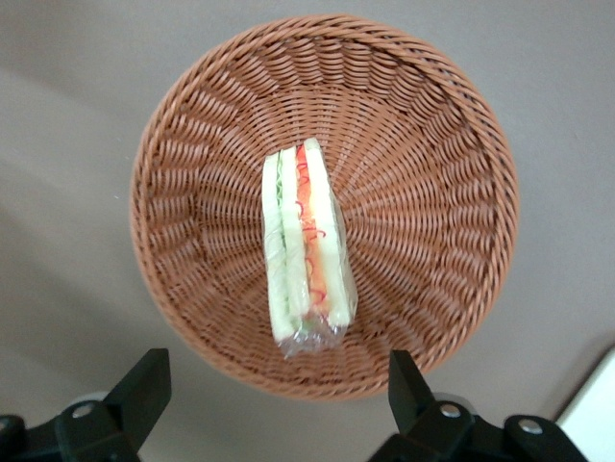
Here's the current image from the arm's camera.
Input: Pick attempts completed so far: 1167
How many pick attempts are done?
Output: 1167 attempts
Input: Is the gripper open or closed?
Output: Open
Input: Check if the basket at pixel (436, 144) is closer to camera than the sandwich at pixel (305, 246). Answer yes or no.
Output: No
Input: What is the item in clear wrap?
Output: It is a sandwich with white bread and a red and green filling.
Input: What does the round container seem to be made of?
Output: Woven wicker
